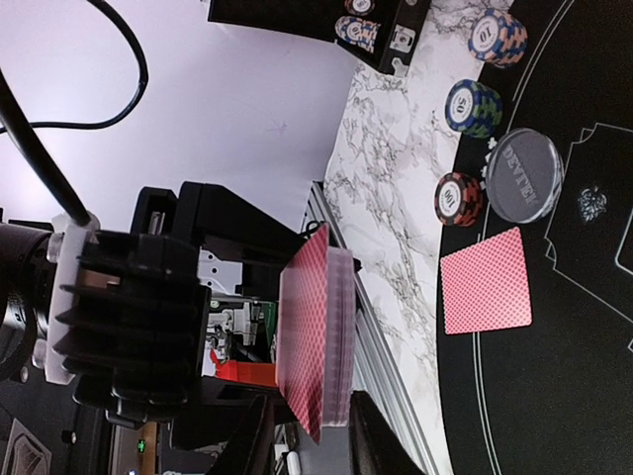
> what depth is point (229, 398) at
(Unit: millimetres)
135 mm.
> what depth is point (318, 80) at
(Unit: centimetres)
55.4 cm.
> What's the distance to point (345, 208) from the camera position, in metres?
0.499 m.
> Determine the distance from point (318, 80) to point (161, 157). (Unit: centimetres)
32.5 cm.
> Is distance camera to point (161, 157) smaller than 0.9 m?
Yes.
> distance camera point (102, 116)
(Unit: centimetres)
52.5 cm.
